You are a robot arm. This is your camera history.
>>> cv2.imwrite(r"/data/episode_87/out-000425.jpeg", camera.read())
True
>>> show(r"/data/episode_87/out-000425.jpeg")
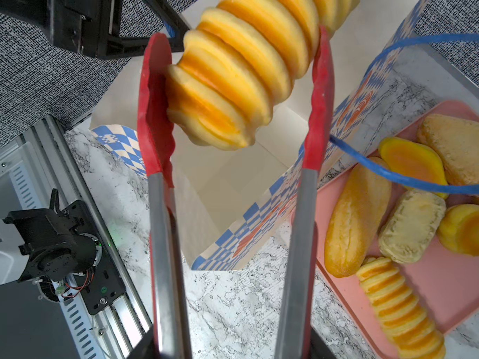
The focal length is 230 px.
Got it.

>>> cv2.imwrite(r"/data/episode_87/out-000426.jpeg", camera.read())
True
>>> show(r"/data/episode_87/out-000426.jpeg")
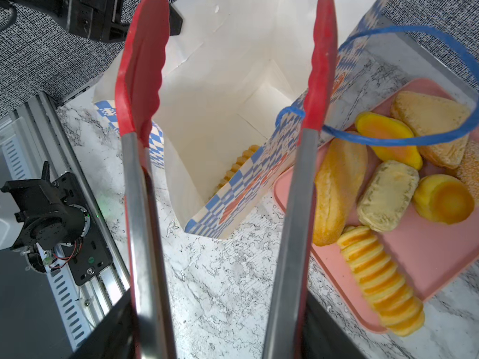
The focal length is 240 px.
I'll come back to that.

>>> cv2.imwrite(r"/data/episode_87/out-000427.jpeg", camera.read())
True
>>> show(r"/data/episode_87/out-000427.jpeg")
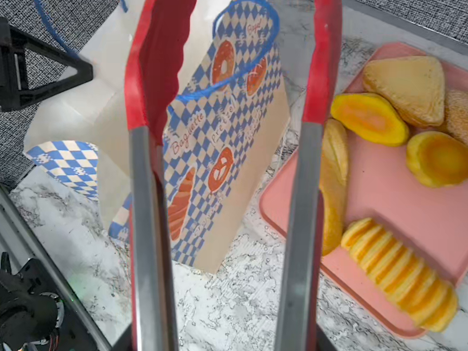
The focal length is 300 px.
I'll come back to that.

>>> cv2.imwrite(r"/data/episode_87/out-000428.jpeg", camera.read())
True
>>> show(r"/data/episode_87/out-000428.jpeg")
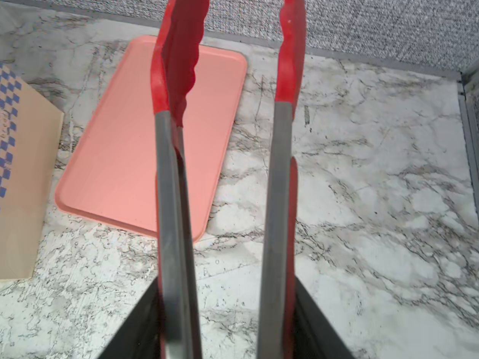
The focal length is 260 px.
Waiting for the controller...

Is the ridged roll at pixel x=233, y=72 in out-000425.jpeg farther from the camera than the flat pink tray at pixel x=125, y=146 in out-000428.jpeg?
No.
